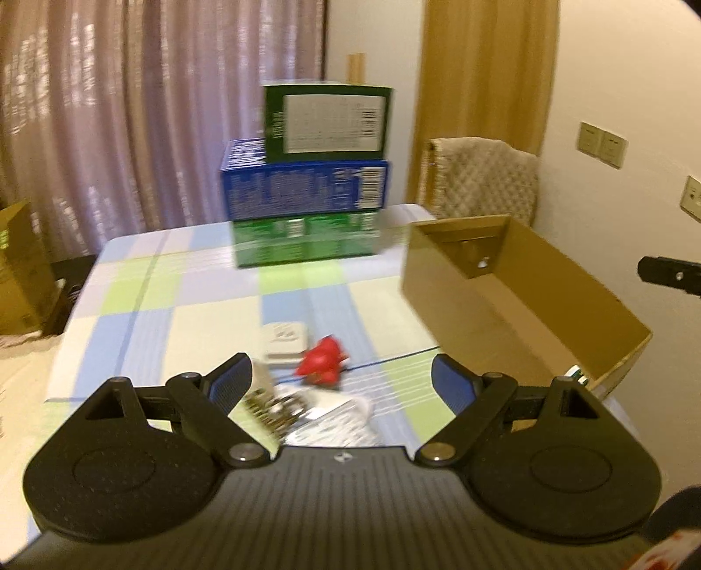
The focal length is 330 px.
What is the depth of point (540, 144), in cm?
86.5
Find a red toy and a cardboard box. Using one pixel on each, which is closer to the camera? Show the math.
Red toy: pixel (320, 367), depth ≈ 37.0 cm
Cardboard box: pixel (259, 190), depth ≈ 49.6 cm
Compare the depths: 37.0 < 49.6
Closer to the camera: red toy
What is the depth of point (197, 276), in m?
0.552
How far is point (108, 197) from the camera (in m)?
1.252
